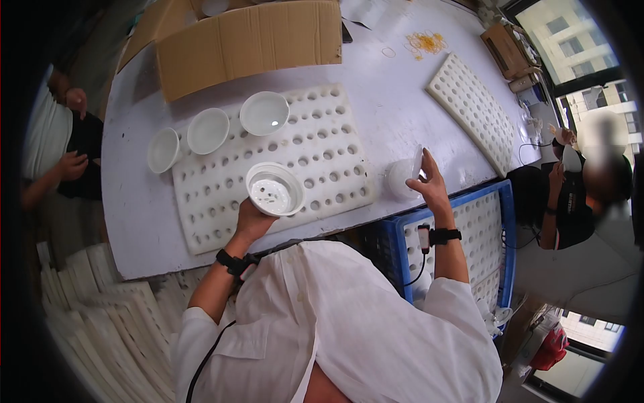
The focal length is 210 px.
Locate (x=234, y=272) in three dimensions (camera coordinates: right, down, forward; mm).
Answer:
(-195, 139, 356)

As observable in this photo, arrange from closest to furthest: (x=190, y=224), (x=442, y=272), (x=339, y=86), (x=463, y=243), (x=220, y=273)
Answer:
(x=220, y=273)
(x=442, y=272)
(x=190, y=224)
(x=339, y=86)
(x=463, y=243)

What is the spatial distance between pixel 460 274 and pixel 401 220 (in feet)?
0.70

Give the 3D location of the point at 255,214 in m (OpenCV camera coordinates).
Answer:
(-0.150, 0.026, 0.376)

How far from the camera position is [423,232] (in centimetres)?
44.7

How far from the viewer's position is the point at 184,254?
1.585 feet

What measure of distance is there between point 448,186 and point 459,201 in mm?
121

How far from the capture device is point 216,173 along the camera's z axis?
1.597ft

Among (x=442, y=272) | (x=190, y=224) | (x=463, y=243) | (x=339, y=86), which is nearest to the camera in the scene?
(x=442, y=272)

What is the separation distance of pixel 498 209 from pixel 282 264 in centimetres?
89.3

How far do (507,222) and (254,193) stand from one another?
0.99m

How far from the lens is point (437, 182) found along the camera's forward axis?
1.381 ft

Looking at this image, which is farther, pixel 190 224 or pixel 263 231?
pixel 190 224

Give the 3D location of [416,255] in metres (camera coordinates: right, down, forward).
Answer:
(0.262, 0.172, 0.601)

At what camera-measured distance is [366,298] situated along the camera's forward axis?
23.0cm

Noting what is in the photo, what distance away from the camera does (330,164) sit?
54.4cm

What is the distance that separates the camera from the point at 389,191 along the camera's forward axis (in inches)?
23.87

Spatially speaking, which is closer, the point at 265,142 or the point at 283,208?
the point at 283,208

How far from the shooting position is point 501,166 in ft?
2.26

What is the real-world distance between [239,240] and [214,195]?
0.21 metres

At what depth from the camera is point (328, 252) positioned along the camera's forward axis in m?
0.35

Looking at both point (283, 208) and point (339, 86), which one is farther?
point (339, 86)

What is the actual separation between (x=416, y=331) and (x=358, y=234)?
0.73 meters
